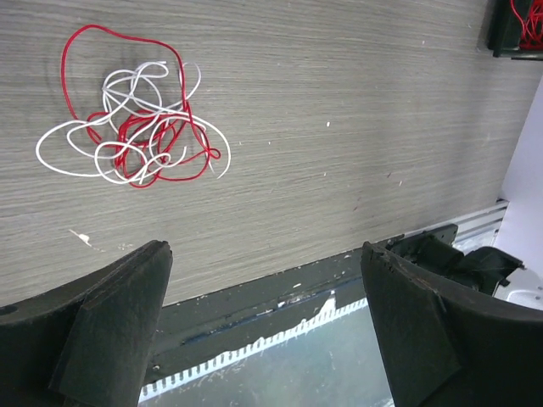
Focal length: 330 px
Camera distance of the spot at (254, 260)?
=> ~40.4 centimeters.
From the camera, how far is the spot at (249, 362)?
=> ~46.6 centimeters.
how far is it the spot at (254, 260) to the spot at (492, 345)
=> ~35.0 centimeters.
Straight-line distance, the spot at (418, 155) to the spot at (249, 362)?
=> ~39.1 centimeters.
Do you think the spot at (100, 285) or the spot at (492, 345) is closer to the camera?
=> The spot at (492, 345).
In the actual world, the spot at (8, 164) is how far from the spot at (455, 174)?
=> ~61.6 centimeters.
